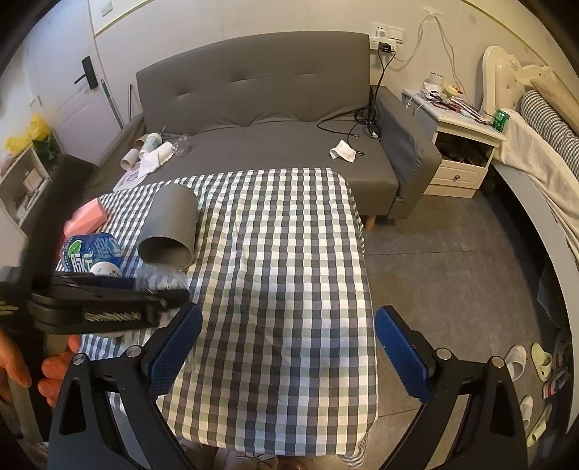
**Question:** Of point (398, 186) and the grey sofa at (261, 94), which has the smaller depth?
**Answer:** point (398, 186)

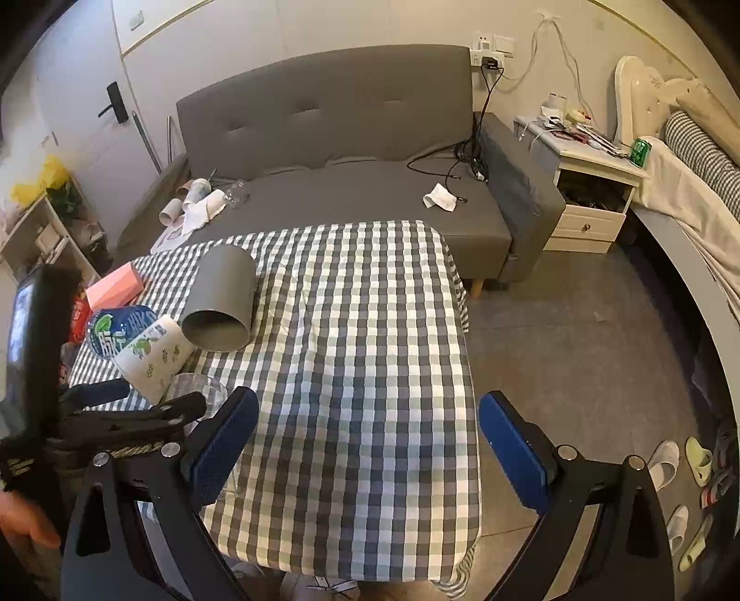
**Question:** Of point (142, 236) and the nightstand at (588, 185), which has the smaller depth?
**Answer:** point (142, 236)

